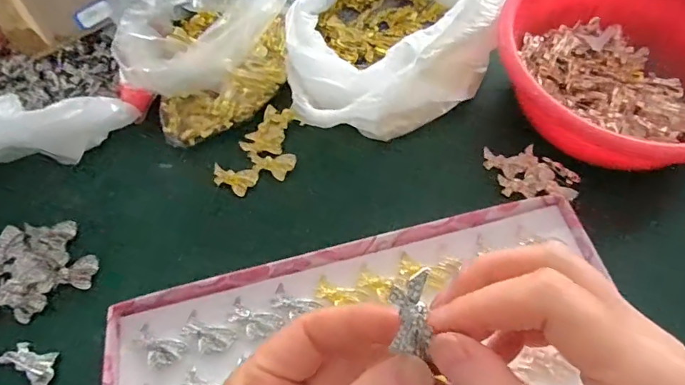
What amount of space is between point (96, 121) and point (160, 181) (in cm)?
5.9

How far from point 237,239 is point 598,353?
261 mm

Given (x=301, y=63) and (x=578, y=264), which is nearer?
(x=578, y=264)

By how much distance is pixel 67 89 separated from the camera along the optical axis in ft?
1.258

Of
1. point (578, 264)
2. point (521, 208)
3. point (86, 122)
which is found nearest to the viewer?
point (578, 264)

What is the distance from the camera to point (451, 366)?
0.153 m

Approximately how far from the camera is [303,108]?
0.321m

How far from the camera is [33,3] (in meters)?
0.379

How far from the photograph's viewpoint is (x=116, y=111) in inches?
14.05

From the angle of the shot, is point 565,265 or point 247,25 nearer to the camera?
point 565,265

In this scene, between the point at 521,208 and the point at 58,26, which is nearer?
the point at 521,208

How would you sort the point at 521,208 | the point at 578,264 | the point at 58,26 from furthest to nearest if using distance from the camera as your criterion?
the point at 58,26, the point at 521,208, the point at 578,264

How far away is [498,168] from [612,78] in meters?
0.133

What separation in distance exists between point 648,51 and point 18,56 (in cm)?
50.7

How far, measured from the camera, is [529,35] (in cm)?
37.7

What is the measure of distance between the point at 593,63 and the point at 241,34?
0.281m

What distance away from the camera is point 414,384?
16.1 centimetres

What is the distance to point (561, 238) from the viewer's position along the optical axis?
0.999ft

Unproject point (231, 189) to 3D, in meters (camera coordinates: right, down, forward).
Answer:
(-0.077, -0.003, 0.351)

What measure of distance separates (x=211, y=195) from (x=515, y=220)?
21.1 centimetres

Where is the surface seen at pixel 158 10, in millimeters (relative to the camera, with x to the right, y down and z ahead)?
(-129, -130, 347)

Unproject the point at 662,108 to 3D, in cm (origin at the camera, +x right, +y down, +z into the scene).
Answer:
(25.4, -6.6, 35.0)

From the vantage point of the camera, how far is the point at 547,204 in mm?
316
